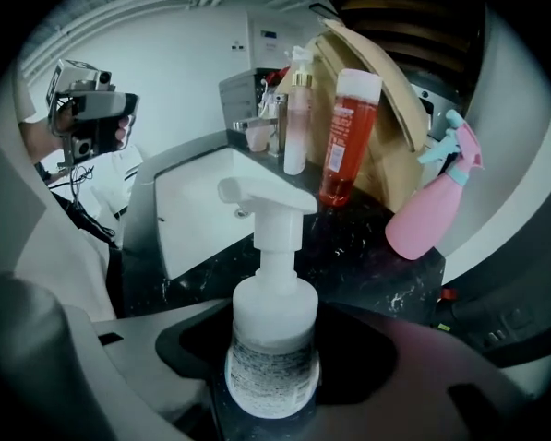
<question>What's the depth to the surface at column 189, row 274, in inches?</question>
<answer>6.7 in.</answer>
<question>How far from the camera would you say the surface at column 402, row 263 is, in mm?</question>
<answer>172 mm.</answer>
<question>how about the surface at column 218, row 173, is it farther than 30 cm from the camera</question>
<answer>Yes.</answer>
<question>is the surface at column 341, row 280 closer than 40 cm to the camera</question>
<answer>Yes.</answer>
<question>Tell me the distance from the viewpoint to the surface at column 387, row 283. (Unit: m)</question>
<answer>0.153 m.</answer>
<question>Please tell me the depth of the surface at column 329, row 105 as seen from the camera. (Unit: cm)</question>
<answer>22.8 cm.</answer>
